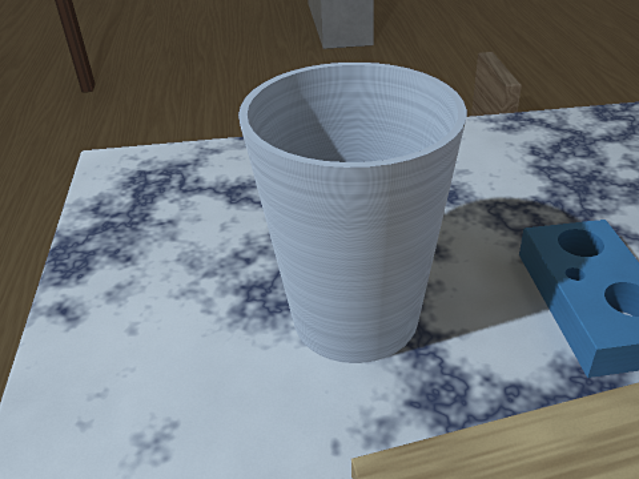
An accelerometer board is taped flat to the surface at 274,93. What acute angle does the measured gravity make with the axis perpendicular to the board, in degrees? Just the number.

83

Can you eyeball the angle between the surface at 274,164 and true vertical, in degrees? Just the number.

7

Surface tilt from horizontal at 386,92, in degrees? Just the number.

83

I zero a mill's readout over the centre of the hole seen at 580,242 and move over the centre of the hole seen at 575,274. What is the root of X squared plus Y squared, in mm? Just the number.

25

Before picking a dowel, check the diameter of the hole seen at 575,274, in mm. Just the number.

9

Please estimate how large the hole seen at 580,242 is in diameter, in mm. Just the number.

22

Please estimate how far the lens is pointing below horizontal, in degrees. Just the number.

38

